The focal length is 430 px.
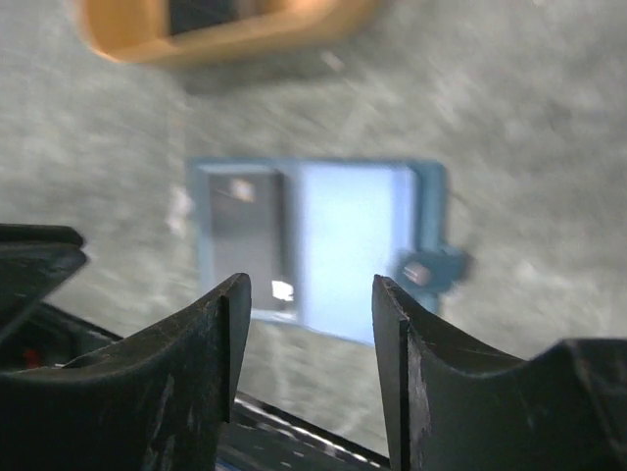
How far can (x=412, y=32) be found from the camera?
20.1cm

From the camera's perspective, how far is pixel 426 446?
7.0cm

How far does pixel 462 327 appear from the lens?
8.45 inches

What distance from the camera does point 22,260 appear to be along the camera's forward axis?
0.188 metres

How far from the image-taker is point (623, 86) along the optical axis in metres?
0.163

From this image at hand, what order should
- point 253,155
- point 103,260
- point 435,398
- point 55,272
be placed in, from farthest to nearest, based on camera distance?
point 103,260
point 253,155
point 55,272
point 435,398

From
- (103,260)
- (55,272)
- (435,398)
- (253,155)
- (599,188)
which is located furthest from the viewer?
(103,260)

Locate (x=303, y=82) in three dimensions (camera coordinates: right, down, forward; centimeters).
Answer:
(-0.6, -8.5, 23.5)

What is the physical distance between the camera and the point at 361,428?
0.846 ft

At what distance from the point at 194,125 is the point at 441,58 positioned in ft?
0.535

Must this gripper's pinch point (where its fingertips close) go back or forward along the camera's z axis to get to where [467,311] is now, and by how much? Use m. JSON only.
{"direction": "forward", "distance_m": 0.063}

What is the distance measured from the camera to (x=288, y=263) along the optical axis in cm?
25.2

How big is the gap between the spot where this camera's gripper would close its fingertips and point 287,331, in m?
0.132

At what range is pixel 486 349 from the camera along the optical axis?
3.13 inches

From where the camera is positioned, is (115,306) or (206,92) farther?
(115,306)

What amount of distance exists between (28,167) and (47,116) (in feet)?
0.196

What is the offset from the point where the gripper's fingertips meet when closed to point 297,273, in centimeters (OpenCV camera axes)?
(-0.8, 0.4, 10.1)

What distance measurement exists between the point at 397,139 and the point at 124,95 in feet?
0.691

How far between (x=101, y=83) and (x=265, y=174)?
17.1cm

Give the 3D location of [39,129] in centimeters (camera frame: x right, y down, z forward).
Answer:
(-23.8, -9.3, 37.4)

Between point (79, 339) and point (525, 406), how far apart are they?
439 mm

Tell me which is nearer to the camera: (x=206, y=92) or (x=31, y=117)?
(x=206, y=92)

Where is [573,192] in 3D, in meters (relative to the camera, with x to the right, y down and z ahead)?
(0.112, -0.018, 0.179)

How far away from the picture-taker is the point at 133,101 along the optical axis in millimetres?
307

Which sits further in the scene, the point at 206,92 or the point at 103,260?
the point at 103,260

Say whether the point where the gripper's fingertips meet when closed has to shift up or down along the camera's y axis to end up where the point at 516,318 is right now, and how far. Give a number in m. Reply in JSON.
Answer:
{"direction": "down", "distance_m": 0.022}

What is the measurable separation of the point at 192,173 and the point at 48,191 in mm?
182
